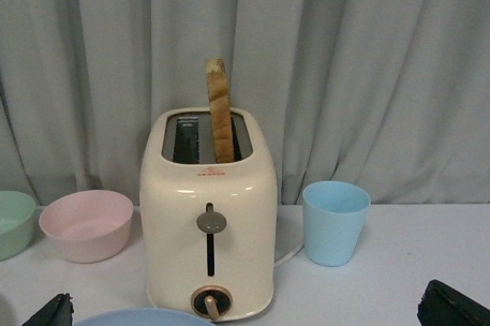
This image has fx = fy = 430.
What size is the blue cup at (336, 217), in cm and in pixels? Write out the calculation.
Real size ~ 10.0 cm
Opposite edges: (336, 181), (336, 265)
Size in pixels = 265 - 181 = 84 px
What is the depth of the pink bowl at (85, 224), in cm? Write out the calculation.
Real size ~ 11.1 cm
Opposite edges: (40, 226), (130, 226)
Size in pixels = 130 - 40 = 90 px
Distance from the camera = focal length * real size / size in pixels = 430 * 11.1 / 90 = 53.0 cm
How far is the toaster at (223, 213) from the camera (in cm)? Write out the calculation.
Real size ~ 12.1 cm
Opposite edges: (140, 213), (276, 213)
Size in pixels = 276 - 140 = 136 px
Distance from the camera = focal length * real size / size in pixels = 430 * 12.1 / 136 = 38.3 cm
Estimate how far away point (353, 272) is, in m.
0.499
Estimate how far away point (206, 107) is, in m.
0.523
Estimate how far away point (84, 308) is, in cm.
45.8
